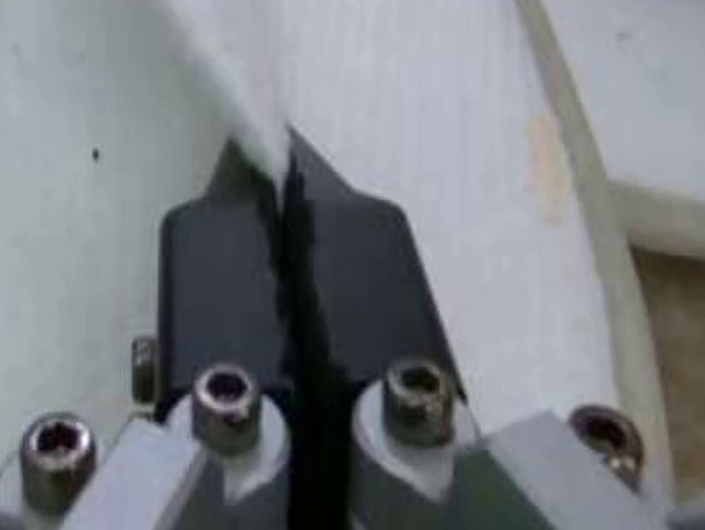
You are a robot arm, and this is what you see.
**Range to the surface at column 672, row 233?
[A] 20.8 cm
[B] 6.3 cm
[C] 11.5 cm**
A

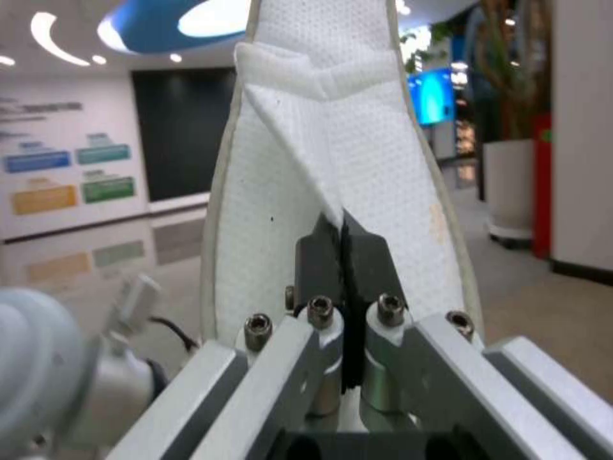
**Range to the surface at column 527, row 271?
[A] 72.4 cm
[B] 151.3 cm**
B

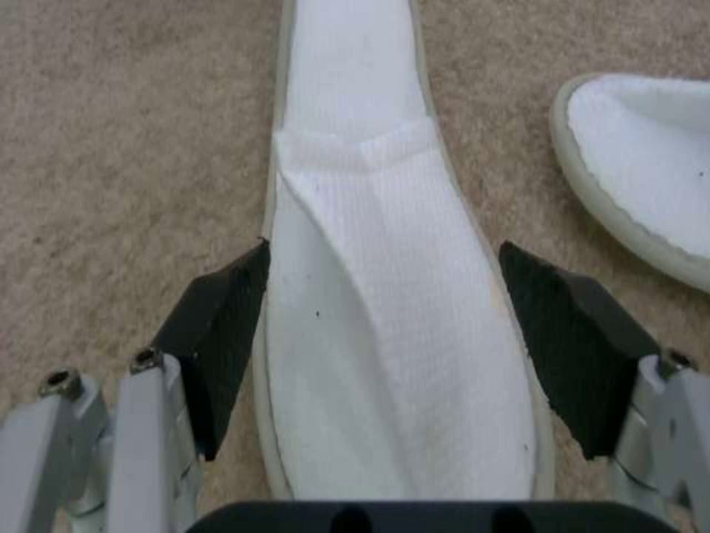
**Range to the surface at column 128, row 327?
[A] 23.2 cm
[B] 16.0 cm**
B

